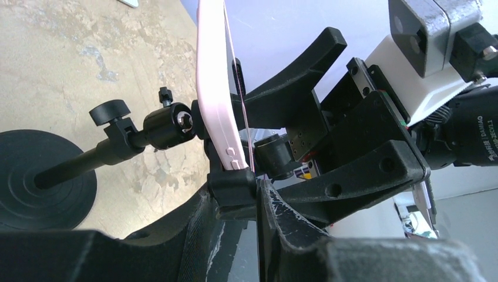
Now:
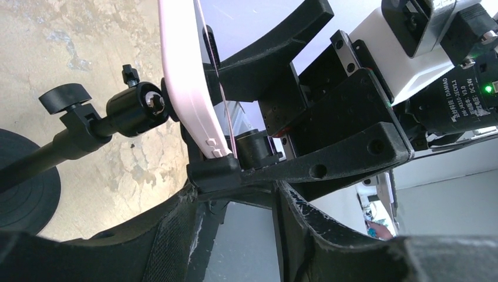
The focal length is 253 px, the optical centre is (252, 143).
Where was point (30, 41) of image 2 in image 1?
[65, 56]
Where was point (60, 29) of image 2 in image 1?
[91, 45]
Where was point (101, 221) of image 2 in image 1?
[125, 221]
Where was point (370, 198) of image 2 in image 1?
[409, 208]
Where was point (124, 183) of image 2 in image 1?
[147, 185]
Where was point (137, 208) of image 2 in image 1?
[159, 210]
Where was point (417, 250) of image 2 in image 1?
on the gripper
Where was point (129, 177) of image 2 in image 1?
[152, 180]
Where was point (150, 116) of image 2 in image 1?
moved
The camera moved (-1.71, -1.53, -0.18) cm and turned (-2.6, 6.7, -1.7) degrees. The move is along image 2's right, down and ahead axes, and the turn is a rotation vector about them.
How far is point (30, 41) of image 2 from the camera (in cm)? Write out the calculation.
In image 1: (65, 56)
Lens distortion: small
Corrected for the turn = (65, 56) rotated by (2.6, -6.7, 1.7) degrees = (14, 26)
Disparity in x = 14 - 30 = -16 px
Pixels from centre = 14 - 252 = -238 px
Depth = (focal length * move right - pixels from centre * move ahead) / disparity = (253 * (-1.71) - (-238) * (-0.18)) / (-16) = (-432.63 - 42.84) / (-16) = -475.47 / (-16) = 29.7 cm
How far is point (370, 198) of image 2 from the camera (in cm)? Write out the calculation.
In image 1: (409, 208)
Lens distortion: small
Corrected for the turn = (409, 208) rotated by (2.6, -6.7, 1.7) degrees = (368, 196)
Disparity in x = 368 - 370 = -2 px, too small to triangulate
Estimated depth ~ 327.6 cm
